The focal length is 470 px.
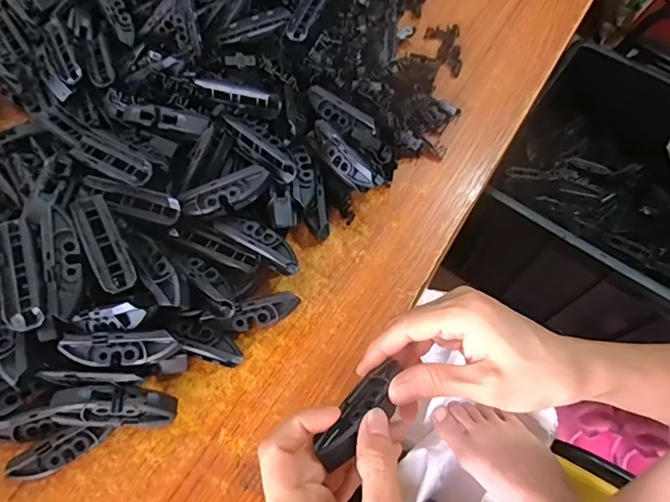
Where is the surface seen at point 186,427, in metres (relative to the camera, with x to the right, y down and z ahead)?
(-0.100, 0.119, 0.315)

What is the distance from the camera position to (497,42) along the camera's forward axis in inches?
18.76

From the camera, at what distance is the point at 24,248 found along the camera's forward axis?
0.29 meters

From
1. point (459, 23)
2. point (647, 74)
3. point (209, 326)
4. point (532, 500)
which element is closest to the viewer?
point (209, 326)

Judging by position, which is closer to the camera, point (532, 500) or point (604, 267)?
point (532, 500)

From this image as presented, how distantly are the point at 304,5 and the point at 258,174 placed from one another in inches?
7.46

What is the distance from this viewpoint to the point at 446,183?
40.1cm

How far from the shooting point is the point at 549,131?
0.91 metres

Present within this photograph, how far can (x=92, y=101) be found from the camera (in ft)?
1.36

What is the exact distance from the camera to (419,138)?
407 mm

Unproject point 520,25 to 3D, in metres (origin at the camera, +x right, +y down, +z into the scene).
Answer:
(0.192, -0.233, 0.486)

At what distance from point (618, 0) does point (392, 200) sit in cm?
120.3

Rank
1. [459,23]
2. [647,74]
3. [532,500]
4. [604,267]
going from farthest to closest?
[647,74], [604,267], [459,23], [532,500]

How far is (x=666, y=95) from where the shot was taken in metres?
0.86

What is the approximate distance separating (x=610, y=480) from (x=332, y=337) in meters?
0.36

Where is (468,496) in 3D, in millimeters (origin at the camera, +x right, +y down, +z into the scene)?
(150, 276, 527)

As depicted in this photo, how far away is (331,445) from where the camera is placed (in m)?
0.24

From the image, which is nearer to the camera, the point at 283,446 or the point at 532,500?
the point at 283,446

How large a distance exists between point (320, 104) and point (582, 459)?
17.51 inches

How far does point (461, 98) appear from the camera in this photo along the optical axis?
442 millimetres

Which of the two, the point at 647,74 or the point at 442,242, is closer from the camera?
the point at 442,242

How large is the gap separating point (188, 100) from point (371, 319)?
0.22 meters

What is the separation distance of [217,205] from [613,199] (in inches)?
29.75
